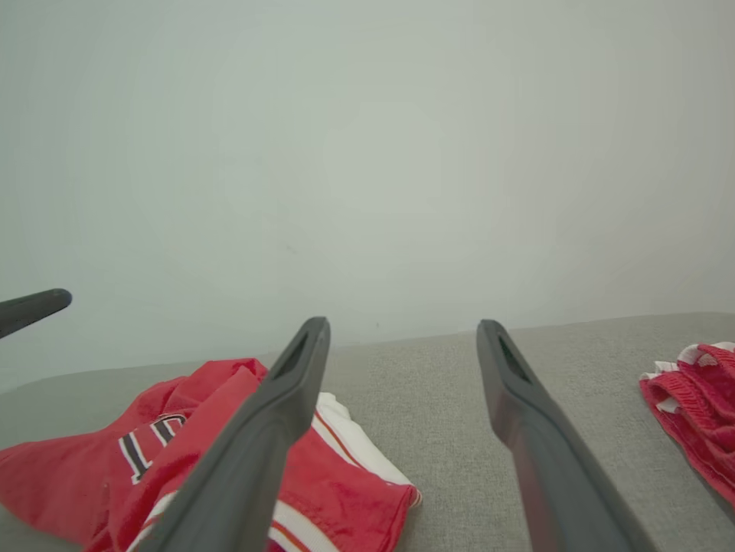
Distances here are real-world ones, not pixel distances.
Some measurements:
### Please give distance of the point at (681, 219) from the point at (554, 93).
About 12.3 inches.

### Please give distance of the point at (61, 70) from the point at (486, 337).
About 34.3 inches.

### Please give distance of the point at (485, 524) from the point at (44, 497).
About 11.2 inches.

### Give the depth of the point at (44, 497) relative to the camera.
About 10.1 inches.

